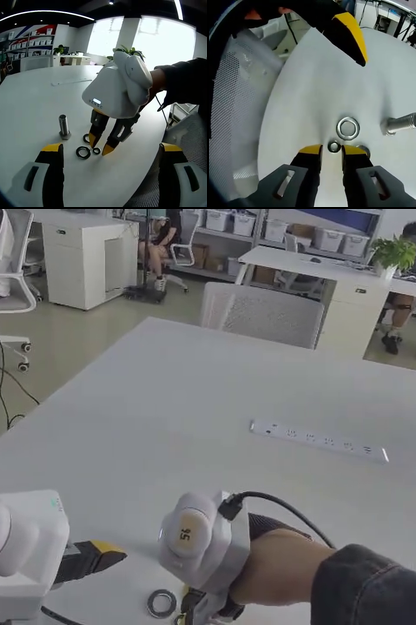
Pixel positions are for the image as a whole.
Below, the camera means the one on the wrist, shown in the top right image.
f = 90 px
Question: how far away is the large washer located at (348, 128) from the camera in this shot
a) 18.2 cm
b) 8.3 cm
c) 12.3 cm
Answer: c

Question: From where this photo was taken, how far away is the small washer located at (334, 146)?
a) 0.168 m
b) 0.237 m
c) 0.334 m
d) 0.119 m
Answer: d

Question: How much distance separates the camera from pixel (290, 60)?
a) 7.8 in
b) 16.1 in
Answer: a

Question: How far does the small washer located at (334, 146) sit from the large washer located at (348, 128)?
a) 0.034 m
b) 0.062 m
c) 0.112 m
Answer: a

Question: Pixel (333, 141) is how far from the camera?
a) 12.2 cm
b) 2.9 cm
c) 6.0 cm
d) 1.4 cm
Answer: a

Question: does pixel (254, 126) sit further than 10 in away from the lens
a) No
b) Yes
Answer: a

